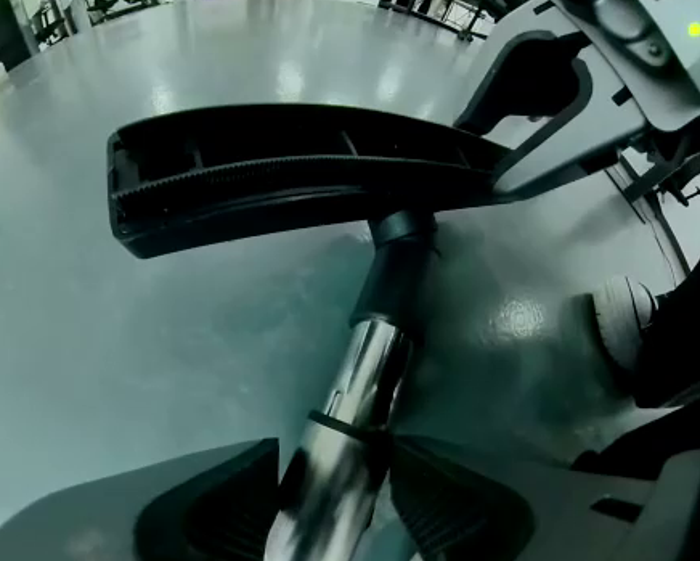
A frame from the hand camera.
the depth at point [522, 319]?
0.189 meters.
What's the camera's distance to point [113, 267]?
0.136 meters.
Estimate how far from the lens point [485, 311] is.
0.184 meters.
For this image, determine the depth of point [500, 246].
0.218 meters.
What distance is there between point [500, 246] and point [485, 311]?
0.075 meters.
Judging from the image, how far is point [113, 267] from point [522, 319]?
0.331 meters.
